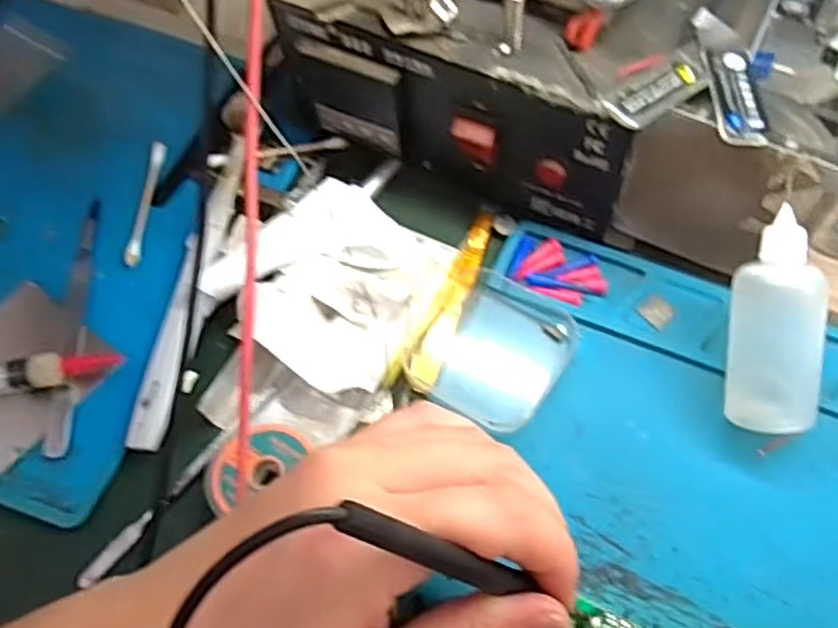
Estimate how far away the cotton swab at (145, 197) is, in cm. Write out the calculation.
Edge pixels: (160, 142), (129, 267)
True size ≈ 6.3 cm
Size in pixels = √((160 - 129)² + (267 - 142)²) = 129 px
Focal length ≈ 740 px
Depth = focal length · true size / size in pixels = 740 · 6.3 / 129 = 36.1 cm
